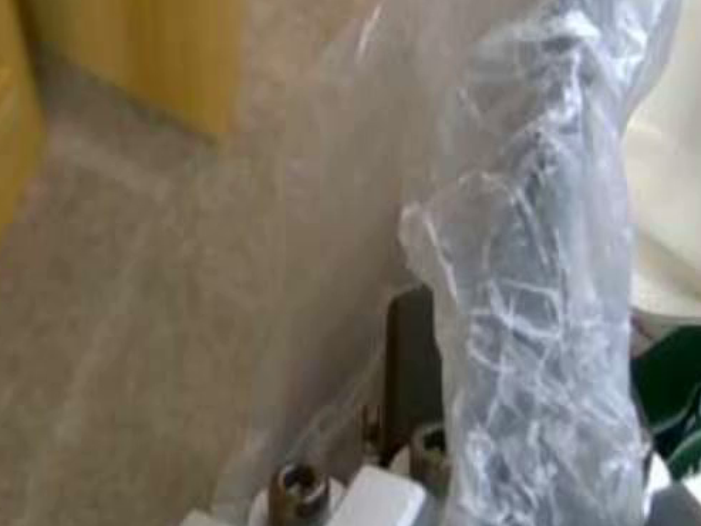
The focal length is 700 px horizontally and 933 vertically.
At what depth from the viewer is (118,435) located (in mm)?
504

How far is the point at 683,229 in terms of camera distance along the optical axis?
0.380 feet

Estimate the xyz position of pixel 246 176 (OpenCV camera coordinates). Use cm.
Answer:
(-8.6, -5.4, 60.1)

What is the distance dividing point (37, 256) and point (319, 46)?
0.282 m

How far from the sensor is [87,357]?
51.9 cm

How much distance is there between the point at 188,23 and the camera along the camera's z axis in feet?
1.711

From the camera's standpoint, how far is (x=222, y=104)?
574mm

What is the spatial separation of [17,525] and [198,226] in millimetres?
206

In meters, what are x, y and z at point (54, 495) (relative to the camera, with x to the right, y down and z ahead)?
(-0.196, 0.117, 0.482)

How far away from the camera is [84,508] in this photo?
18.99 inches

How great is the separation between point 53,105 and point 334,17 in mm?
258

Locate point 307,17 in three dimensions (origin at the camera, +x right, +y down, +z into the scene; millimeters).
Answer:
(-39, -176, 678)

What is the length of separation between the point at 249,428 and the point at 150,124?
214 millimetres

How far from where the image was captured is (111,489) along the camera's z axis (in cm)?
49.0

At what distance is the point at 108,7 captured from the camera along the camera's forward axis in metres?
0.537

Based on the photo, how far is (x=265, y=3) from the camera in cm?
67.3
